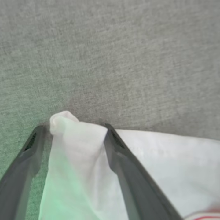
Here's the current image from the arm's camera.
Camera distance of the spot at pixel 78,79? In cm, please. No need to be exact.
10 cm.
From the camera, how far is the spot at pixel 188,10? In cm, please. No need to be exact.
11 cm.
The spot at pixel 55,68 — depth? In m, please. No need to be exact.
0.10 m.
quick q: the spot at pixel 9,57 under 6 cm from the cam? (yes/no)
No.
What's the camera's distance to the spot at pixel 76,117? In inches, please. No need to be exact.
4 in.
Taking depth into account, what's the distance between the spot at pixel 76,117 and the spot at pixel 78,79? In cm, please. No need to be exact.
3 cm.
